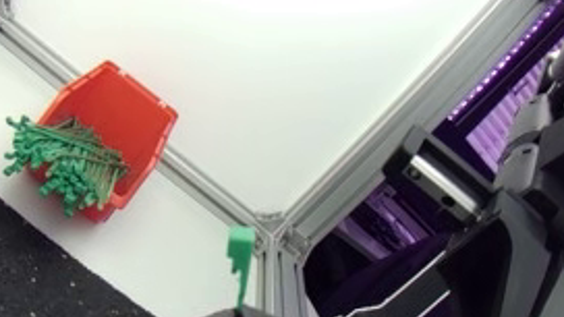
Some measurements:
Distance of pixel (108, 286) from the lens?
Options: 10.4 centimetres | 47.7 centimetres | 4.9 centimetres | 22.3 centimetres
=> 47.7 centimetres
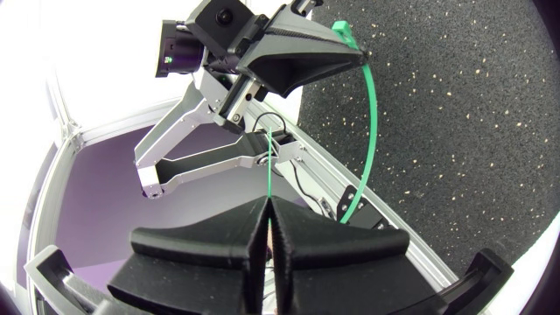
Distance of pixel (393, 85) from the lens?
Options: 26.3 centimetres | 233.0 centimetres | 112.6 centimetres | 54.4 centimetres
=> 26.3 centimetres
